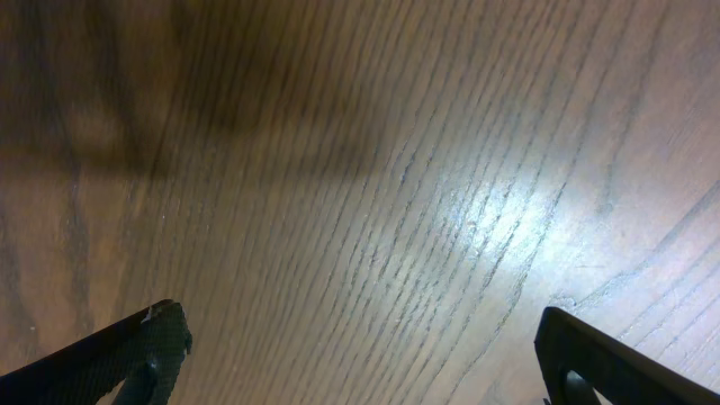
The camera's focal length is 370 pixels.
Query: Between point (55, 245) and point (475, 19), how far is it?
1: 0.17 m 2: 0.07 m 3: 0.05 m 4: 0.11 m
Result: 1
Query: Point (228, 46) is how far from the camera?
1: 0.19 m 2: 0.12 m 3: 0.07 m 4: 0.04 m
Result: 2
Query: Is point (77, 199) nearer than 0.19 m to the camera or not?
1: Yes 2: No
Result: 1
